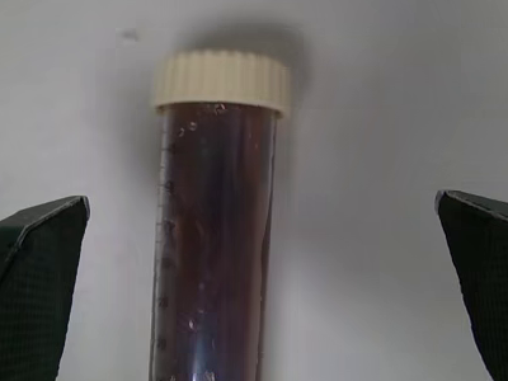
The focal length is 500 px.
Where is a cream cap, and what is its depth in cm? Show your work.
Position in the image: (238, 78)
Edge pixels: (156, 78), (288, 84)
Apparent span = sqrt((288 - 156)^2 + (84 - 78)^2) = 132 px
Real span: about 3.3 cm
Distance from the camera = focal length * real span / apparent span = 500 * 3.3 / 132 = 12.5 cm
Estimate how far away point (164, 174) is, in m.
0.123
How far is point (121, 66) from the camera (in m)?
0.144
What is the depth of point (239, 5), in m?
0.143
